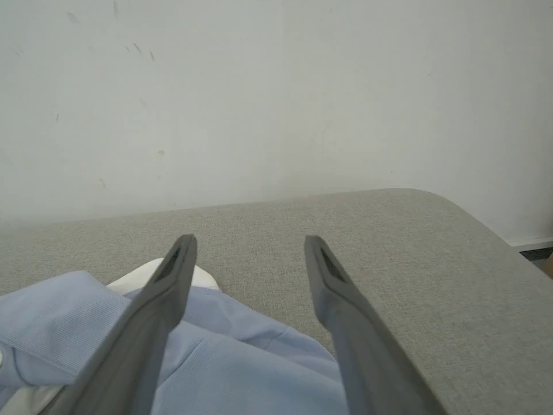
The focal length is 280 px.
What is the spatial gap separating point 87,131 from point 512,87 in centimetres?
74.2

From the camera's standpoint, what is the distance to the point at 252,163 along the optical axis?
0.53 metres

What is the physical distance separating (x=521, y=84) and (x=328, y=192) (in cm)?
38.1

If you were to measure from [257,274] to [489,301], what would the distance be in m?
0.21

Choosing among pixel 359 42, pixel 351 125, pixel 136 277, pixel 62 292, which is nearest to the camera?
pixel 62 292

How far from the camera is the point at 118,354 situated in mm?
59

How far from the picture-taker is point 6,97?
0.40m

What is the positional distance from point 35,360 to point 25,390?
0.125 ft

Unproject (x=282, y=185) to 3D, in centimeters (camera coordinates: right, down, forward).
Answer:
(1.1, -4.2, 56.6)

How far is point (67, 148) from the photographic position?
0.46 m

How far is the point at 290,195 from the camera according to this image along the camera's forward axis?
0.58m

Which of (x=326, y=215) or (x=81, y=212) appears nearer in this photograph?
(x=326, y=215)

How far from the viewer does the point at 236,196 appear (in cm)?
56.5

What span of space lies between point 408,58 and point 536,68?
0.24 meters

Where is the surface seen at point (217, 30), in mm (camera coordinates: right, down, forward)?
(-85, -256, 400)

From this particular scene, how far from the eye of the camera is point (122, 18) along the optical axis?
1.224ft

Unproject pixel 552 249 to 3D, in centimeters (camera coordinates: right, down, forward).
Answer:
(69.9, 10.6, 75.4)

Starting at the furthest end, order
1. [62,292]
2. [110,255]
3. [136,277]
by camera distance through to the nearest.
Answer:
[110,255]
[136,277]
[62,292]

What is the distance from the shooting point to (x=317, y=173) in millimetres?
561

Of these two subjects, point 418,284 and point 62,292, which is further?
point 418,284

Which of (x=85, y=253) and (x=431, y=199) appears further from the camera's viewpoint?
(x=431, y=199)

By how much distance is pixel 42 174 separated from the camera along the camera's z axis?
481 mm

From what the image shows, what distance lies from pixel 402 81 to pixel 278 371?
48.0cm
